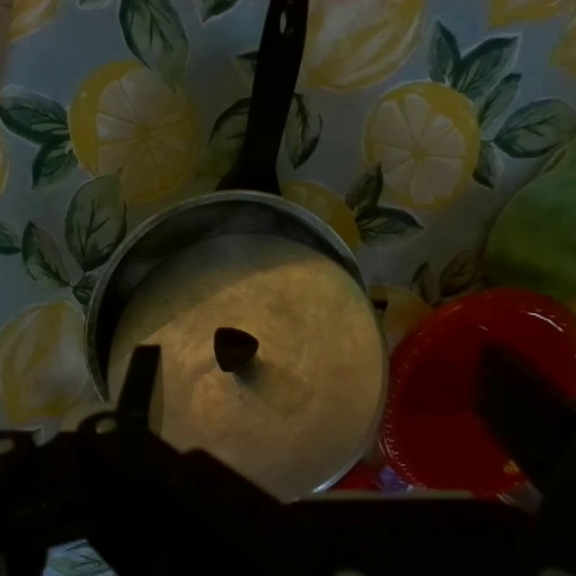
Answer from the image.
What is the distance between the camera and the knob at (235, 349)?
[a] 11 inches
[b] 2 inches
[c] 4 inches
[d] 6 inches
=> a
